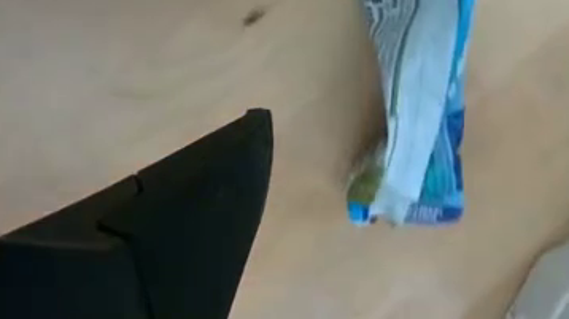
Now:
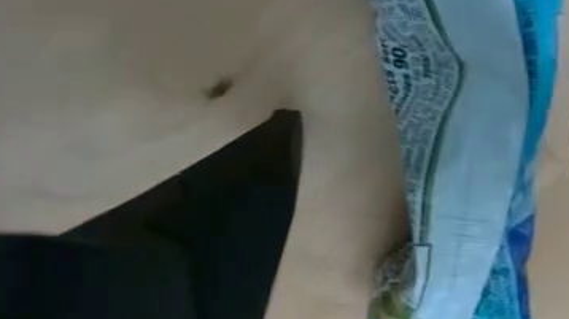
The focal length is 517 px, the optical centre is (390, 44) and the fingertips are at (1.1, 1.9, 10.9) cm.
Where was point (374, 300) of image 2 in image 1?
[352, 183]
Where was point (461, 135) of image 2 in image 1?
[416, 43]
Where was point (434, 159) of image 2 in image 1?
[399, 60]
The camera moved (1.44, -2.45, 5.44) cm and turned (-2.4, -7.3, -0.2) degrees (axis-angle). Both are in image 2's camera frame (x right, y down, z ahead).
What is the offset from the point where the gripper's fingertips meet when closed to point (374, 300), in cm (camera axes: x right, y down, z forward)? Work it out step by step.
In image 1: (352, 183)
Lens distortion: small
Corrected for the turn = (352, 183) rotated by (2.4, 7.3, 0.2) degrees = (418, 160)
Disparity in y = 160 - 300 = -140 px
Pixels from centre = 160 - 44 = 116 px
Depth = (focal length * move down - pixels from centre * move ahead) / disparity = (517 * (-2.45) - 116 * 5.44) / (-140) = (-1266.65 - 631.04) / (-140) = -1897.69 / (-140) = 13.6 cm
Right of the camera = (x - centre x) * depth / focal length = (374 - 390) * 13.6 / 517 = -0.4 cm
Down from the camera = (y - centre y) * depth / focal length = (300 - 44) * 13.6 / 517 = 6.7 cm
Offset = (right, down, depth) - fingertips = (-0.4, 6.7, 13.6) - (1.1, 1.9, 10.9) = (-1.5, 4.8, 2.7) cm
Between the fingers? no
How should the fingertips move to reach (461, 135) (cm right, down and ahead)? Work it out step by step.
In image 1: (416, 43)
Lens distortion: small
Corrected for the turn = (416, 43) rotated by (2.4, 7.3, 0.2) degrees = (483, 21)
Disparity in y = 21 - 135 = -114 px
Pixels from centre = 21 - 44 = -23 px
Depth = (focal length * move down - pixels from centre * move ahead) / disparity = (517 * (-2.45) - (-23) * 5.44) / (-114) = (-1266.65 - (-125.12)) / (-114) = -1141.53 / (-114) = 10.0 cm
Right of the camera = (x - centre x) * depth / focal length = (461 - 390) * 10.0 / 517 = 1.4 cm
Down from the camera = (y - centre y) * depth / focal length = (135 - 44) * 10.0 / 517 = 1.8 cm
Offset = (right, down, depth) - fingertips = (1.4, 1.8, 10.0) - (1.1, 1.9, 10.9) = (0.3, -0.1, -0.9) cm
Between the fingers? yes
